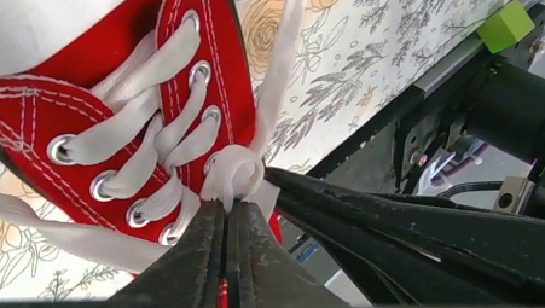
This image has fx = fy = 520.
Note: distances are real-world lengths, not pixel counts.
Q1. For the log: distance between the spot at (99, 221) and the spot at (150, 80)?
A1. roughly 0.043 m

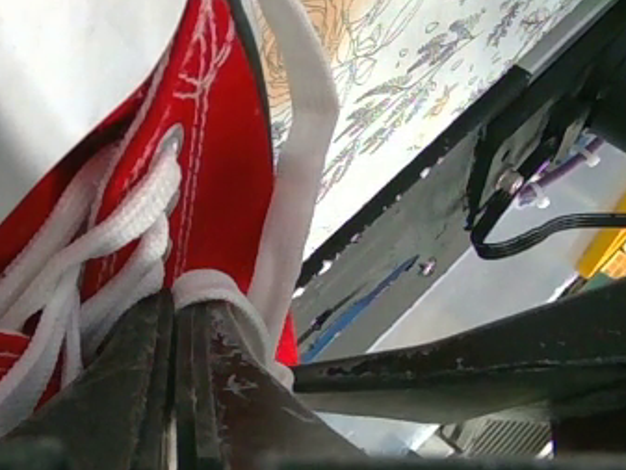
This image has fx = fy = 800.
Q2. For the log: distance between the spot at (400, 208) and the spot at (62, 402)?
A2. roughly 0.246 m

